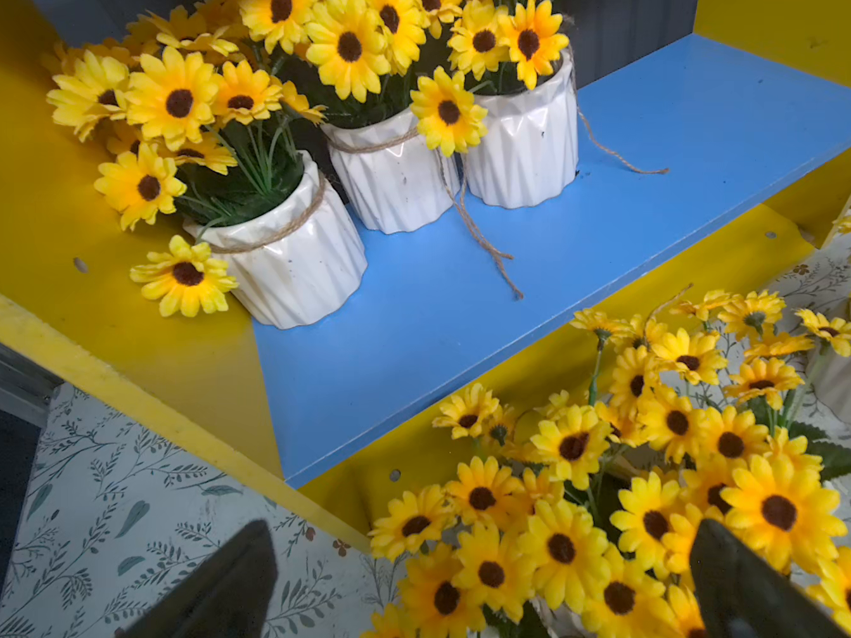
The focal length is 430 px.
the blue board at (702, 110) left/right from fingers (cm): right by 19
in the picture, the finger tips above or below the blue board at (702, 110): below
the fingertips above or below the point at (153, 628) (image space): above
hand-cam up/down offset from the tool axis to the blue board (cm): up by 6
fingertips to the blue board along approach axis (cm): 33
